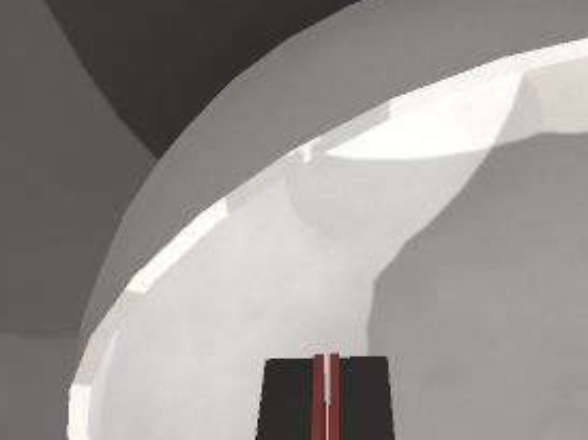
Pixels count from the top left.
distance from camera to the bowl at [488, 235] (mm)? 223 mm
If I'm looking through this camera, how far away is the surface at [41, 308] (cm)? 21.5 cm
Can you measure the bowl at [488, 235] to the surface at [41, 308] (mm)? 121 mm
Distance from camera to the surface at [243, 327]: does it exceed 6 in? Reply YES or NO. YES
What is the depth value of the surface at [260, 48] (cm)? 16.6 cm
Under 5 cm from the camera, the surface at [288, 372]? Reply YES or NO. NO
